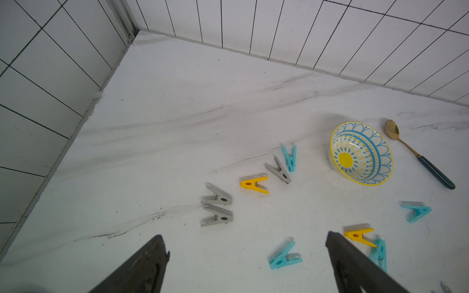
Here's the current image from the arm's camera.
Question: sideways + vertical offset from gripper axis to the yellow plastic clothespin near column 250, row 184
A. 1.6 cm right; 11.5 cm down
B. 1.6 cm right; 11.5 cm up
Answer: A

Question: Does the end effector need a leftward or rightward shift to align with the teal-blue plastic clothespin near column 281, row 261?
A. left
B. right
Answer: B

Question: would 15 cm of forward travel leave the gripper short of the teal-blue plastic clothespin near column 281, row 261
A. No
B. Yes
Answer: A

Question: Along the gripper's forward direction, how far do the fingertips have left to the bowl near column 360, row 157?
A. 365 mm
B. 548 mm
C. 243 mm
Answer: C

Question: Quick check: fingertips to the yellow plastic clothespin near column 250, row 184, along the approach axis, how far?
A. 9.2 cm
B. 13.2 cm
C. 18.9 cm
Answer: C

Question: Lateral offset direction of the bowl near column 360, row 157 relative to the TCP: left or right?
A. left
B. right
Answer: B

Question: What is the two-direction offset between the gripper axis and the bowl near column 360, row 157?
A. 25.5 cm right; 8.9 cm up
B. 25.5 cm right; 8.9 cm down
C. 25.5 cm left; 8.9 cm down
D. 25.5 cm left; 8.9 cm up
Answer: B

